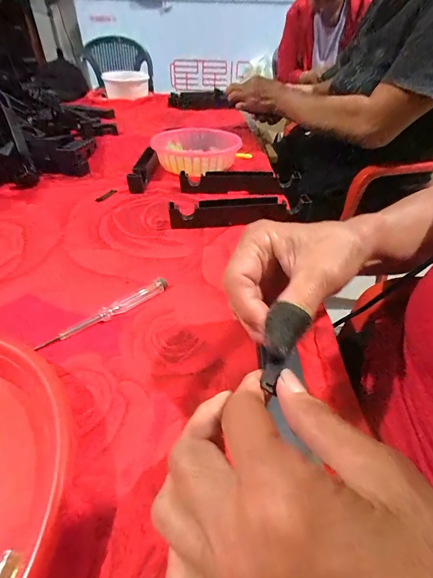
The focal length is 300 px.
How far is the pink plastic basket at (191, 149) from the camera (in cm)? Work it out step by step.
Opposite edges: (150, 145), (242, 145)
Physical span across the view ≈ 18.1 cm
Span in pixels = 242 - 150 = 92 px
Depth = focal length · physical span / span in pixels = 300 · 18.1 / 92 = 59.0 cm
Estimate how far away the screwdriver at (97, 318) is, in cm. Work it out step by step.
Opposite edges: (36, 351), (166, 283)
Physical span across the view ≈ 14.0 cm
Span in pixels = √((166 - 36)² + (351 - 283)²) = 147 px
Depth = focal length · physical span / span in pixels = 300 · 14.0 / 147 = 28.6 cm
